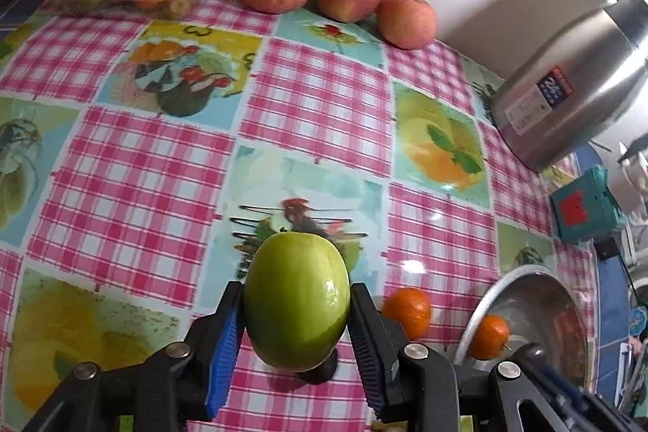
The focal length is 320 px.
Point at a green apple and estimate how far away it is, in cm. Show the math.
Location: (297, 291)
Edges: (243, 293), (348, 310)
Size in the image = sqrt((348 - 243)**2 + (310 - 293)**2) = 106 px
Physical size ~ 3.6 cm
Distance = focal length * physical size / size in the image = 320 * 3.6 / 106 = 10.9 cm
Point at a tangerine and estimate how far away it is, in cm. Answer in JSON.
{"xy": [406, 306], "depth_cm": 17.9}
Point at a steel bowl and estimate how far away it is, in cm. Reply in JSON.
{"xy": [539, 308], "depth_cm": 23.4}
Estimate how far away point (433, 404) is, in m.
0.055
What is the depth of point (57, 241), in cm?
16.5
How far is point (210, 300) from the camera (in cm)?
18.1
